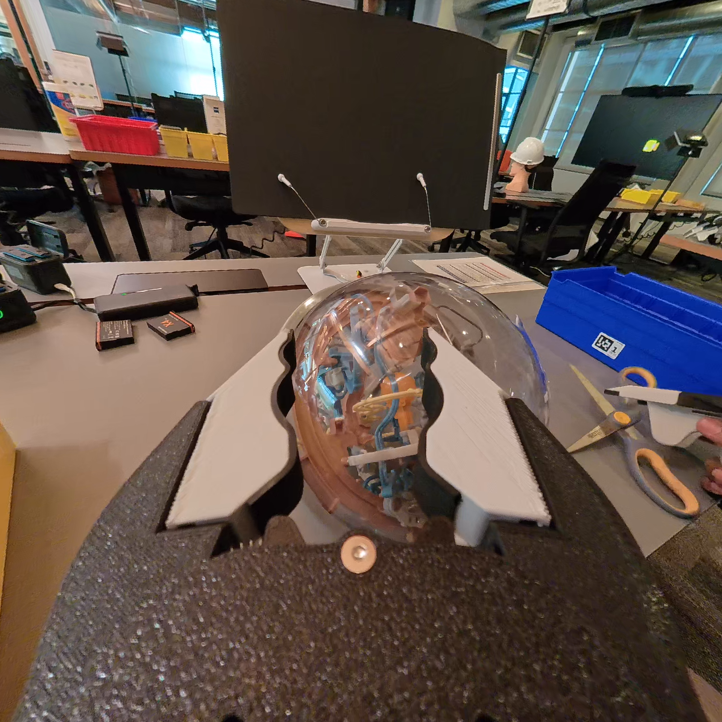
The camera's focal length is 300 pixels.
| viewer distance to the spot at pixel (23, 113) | 157cm. |
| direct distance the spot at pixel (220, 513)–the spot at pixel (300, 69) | 60cm. |
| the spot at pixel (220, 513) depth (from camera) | 6cm. |
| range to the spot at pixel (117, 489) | 26cm. |
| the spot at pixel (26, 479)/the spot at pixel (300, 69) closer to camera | The spot at pixel (26, 479). |
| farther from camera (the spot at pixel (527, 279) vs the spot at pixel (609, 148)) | The spot at pixel (609, 148). |
